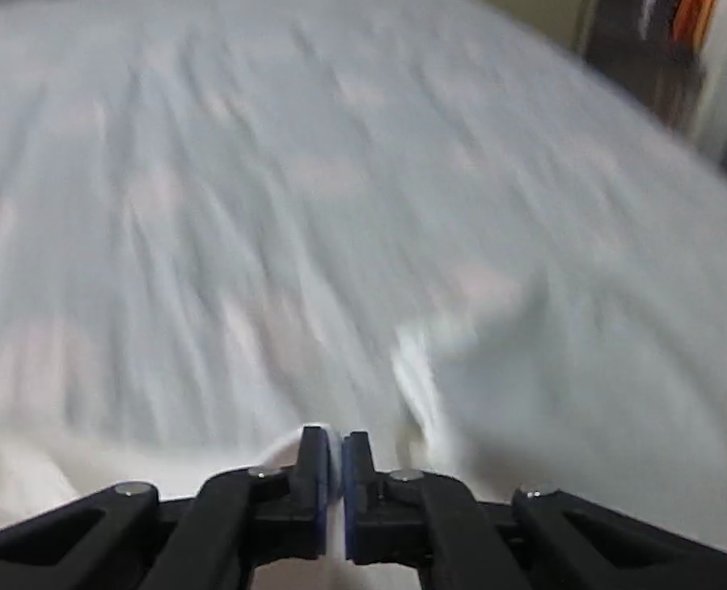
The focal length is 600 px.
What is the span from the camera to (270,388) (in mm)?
334

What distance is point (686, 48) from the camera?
2.717 m

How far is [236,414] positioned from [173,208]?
0.203 metres

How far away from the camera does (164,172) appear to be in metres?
0.488

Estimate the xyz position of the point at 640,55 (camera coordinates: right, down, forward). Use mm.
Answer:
(1453, -1240, 2715)

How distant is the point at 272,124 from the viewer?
57.1cm

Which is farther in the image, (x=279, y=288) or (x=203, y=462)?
(x=279, y=288)

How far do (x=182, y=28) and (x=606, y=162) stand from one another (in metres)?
0.615

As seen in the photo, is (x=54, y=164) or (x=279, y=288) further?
(x=54, y=164)

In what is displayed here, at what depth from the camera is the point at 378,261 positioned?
43.0cm

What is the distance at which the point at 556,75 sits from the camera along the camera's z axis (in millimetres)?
807

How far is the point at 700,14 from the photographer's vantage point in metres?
2.548

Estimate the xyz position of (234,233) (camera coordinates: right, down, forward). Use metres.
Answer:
(-0.095, -0.045, 0.435)

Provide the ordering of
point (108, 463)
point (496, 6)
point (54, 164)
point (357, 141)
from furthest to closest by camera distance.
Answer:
point (496, 6), point (357, 141), point (54, 164), point (108, 463)

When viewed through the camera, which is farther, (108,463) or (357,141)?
(357,141)

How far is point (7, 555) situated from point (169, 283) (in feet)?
1.108

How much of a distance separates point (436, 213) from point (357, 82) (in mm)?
272

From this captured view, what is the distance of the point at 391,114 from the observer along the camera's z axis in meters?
0.615

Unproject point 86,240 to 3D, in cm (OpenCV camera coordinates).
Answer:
(-20.4, -4.1, 41.2)

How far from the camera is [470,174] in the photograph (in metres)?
0.541

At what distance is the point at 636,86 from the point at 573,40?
0.483 meters

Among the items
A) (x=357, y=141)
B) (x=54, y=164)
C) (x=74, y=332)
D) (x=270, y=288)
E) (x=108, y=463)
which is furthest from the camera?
(x=357, y=141)

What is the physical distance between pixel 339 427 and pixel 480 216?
0.804 ft
